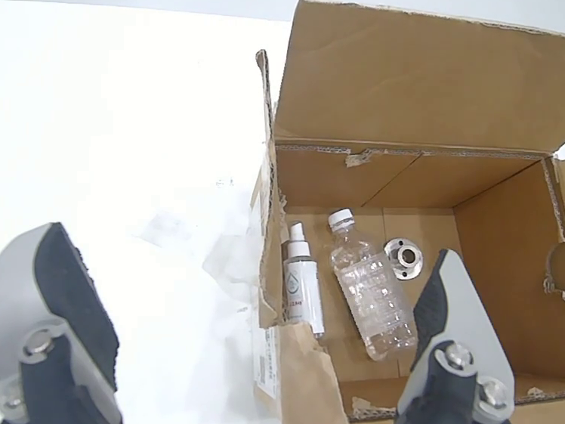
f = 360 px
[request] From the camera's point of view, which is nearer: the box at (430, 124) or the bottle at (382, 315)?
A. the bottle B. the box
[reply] B.
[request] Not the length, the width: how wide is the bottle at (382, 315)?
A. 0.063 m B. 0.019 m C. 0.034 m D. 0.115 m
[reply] A.
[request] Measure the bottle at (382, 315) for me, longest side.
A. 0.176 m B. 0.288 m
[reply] A.
